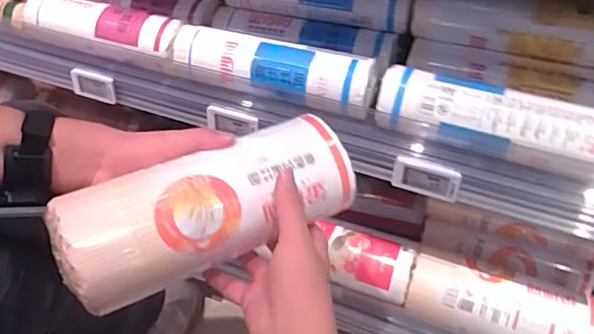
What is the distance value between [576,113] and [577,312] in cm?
29.6

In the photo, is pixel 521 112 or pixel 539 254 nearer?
pixel 521 112

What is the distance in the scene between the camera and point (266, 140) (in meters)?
0.449

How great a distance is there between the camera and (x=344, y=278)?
732mm

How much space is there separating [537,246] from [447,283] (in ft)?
0.464

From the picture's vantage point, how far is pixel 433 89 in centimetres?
52.7

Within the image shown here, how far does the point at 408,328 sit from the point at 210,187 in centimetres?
45.0

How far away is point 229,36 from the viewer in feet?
2.020

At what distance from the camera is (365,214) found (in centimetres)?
82.1

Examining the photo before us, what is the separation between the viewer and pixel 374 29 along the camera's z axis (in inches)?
24.25

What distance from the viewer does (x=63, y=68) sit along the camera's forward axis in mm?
722

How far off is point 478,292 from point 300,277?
38.2 centimetres

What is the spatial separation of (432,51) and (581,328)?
0.390 meters

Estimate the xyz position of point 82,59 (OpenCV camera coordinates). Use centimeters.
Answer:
(-29.8, -15.0, 71.2)

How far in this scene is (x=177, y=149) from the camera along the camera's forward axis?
436mm

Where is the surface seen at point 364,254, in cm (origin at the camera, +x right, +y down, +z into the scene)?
(9.5, 12.3, 72.2)

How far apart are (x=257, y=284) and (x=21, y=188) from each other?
0.705ft

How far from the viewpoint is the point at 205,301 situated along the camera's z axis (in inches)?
36.46

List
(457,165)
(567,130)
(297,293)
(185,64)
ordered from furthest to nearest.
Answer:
(185,64) → (457,165) → (567,130) → (297,293)

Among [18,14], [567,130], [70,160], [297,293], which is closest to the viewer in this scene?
[297,293]

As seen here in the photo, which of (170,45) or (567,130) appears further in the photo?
(170,45)

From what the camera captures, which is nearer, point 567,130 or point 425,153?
point 567,130

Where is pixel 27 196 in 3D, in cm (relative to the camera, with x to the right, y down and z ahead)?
(-22.9, 2.5, 43.5)
